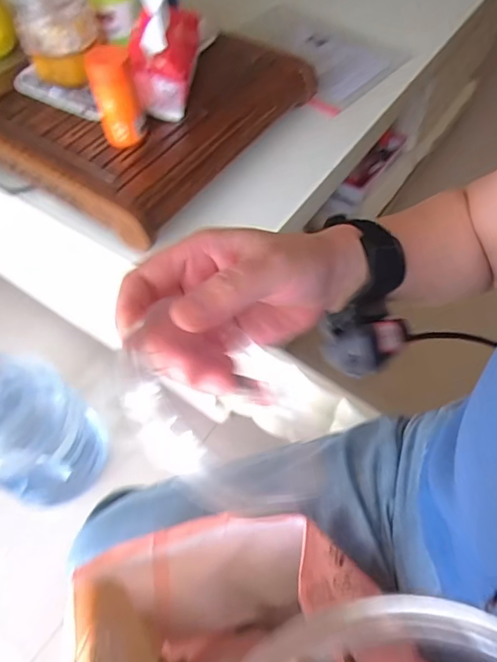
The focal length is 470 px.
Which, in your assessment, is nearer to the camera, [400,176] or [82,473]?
[82,473]

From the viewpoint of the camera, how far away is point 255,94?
68.4 cm

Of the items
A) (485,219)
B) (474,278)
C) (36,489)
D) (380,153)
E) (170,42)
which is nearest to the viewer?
(485,219)

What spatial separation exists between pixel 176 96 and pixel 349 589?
0.598 m

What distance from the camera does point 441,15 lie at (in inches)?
49.39

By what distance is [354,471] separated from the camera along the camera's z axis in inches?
18.10

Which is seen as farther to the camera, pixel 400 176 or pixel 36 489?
pixel 400 176

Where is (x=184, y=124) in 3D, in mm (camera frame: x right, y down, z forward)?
(-88, -283, 644)

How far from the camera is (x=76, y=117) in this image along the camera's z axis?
0.641 m

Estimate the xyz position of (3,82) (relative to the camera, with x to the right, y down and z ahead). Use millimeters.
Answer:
(-359, -365, 690)

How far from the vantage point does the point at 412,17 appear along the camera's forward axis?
1.193m

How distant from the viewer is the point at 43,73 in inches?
26.14

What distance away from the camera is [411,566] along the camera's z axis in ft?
1.316

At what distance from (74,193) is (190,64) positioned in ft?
0.891

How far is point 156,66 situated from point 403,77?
0.456 metres

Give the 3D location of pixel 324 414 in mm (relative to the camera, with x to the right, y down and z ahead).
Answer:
(102, 113, 632)

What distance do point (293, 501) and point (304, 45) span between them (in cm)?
83.5

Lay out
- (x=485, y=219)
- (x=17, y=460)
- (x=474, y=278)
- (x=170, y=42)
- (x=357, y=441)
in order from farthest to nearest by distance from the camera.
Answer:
(x=17, y=460) → (x=170, y=42) → (x=357, y=441) → (x=474, y=278) → (x=485, y=219)

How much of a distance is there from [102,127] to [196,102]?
135 mm

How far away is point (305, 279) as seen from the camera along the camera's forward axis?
230 millimetres

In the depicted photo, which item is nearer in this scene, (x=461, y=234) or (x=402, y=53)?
(x=461, y=234)

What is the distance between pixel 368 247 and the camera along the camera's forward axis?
11.19 inches

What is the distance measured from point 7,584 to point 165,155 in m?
0.754
